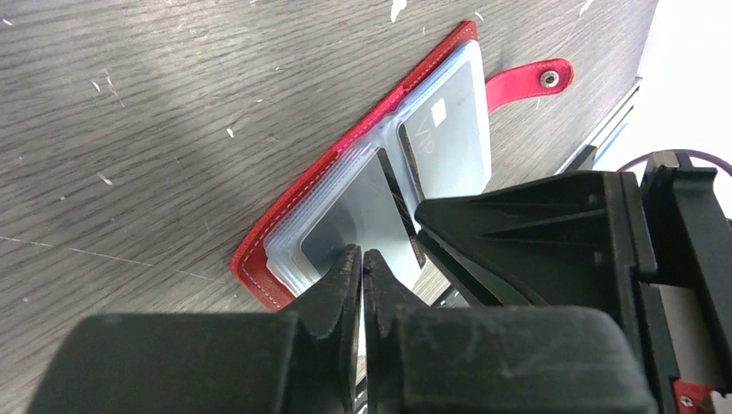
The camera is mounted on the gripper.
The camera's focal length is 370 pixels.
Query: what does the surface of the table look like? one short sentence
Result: it has a grey wood-grain pattern with some pale scratches and chips.
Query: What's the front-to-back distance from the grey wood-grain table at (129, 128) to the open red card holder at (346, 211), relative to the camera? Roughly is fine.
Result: Approximately 50 millimeters.
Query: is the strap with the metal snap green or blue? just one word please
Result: red
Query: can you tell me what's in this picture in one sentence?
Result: a black robot gripper is over an open red card holder with clear plastic sleeves, lying on a scuffed grey wood-grain table.
